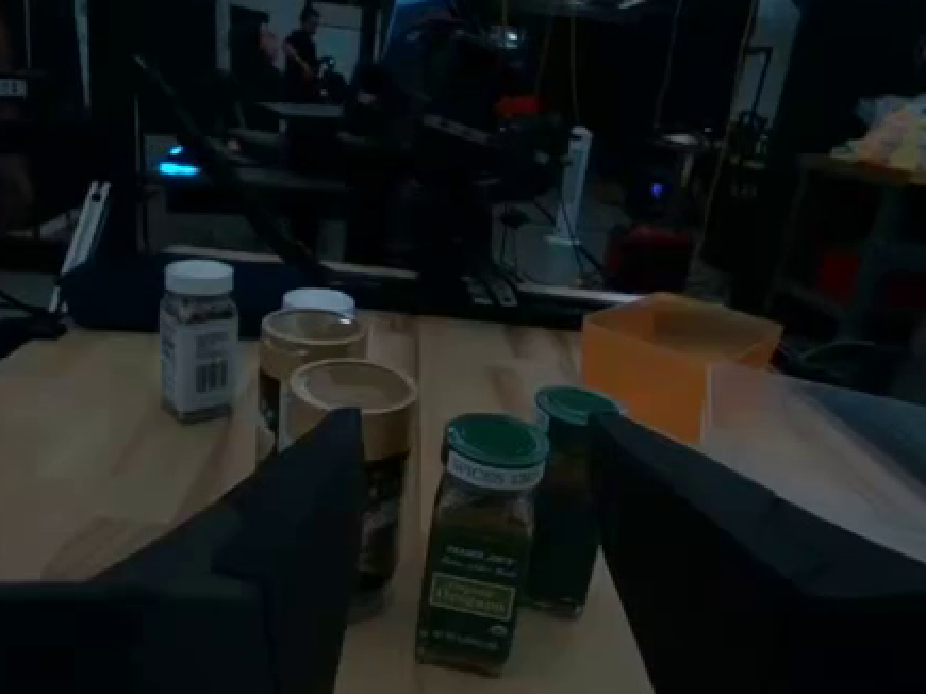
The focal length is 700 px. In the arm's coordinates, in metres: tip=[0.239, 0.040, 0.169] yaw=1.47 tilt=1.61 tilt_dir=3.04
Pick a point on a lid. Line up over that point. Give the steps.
Lid: pixel (199, 275)
Going straight down, the gripper lands: below the image
Error right in the image ≈ -0.149 m
Error up in the image ≈ 0.345 m
Image right, in the arm's axes = (cos(yaw), sin(yaw)) = (cos(1.47), sin(1.47)) = (0.101, 0.995)
Image up, in the arm's axes = (-sin(yaw), cos(yaw)) = (-0.995, 0.101)
Move = error right × image right + error up × image up = -0.149 × (0.101, 0.995) + 0.345 × (-0.995, 0.101) = (-0.358, -0.113) m
Goal = tip + move = (0.239, 0.040) + (-0.358, -0.113) = (-0.119, -0.073) m
Distance to move = √((-0.358)² + (-0.113)²) = 0.375 m
Already lined up (within 0.02 m)? 0.375 ≥ 0.02, so no
